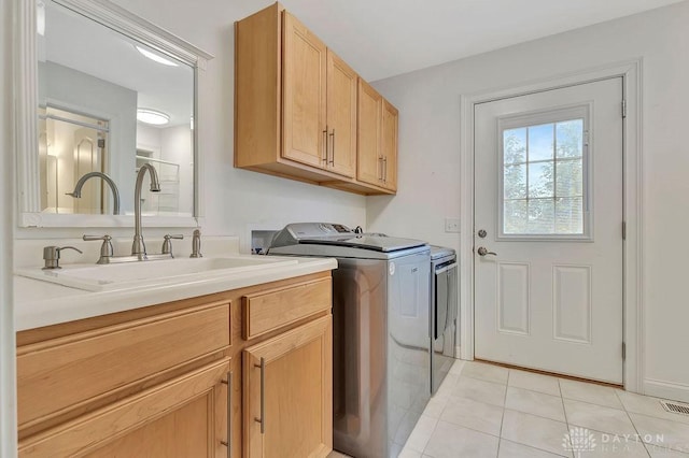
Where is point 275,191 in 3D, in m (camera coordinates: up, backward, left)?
(0.23, -1.94, 0.42)

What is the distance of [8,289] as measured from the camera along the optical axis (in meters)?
0.30

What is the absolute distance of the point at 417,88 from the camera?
2.72 m

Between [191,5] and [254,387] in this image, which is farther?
[191,5]

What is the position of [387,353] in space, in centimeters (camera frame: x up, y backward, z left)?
(-54, -138, -19)

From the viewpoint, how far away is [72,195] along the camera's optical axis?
1092 mm

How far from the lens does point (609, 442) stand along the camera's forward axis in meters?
1.53

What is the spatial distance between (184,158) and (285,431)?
3.93ft

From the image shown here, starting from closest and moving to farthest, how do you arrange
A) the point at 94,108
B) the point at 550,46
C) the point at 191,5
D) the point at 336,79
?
the point at 94,108 < the point at 191,5 < the point at 336,79 < the point at 550,46

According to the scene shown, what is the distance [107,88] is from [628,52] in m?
2.90

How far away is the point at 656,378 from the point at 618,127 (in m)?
1.59

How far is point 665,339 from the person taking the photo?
192 cm

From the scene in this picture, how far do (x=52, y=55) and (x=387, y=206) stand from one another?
7.58ft

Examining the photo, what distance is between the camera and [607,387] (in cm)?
207

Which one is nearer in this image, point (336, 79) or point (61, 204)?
point (61, 204)

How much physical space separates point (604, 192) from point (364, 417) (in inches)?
81.6

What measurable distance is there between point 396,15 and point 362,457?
246 cm

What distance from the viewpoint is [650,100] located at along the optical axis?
6.44ft

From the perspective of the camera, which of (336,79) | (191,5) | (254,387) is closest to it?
(254,387)

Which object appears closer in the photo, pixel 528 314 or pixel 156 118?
pixel 156 118

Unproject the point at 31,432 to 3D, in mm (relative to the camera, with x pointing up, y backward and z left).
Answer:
(-336, -522, 515)

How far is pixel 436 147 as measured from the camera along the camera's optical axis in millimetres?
2637

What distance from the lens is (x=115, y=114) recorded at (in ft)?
4.01
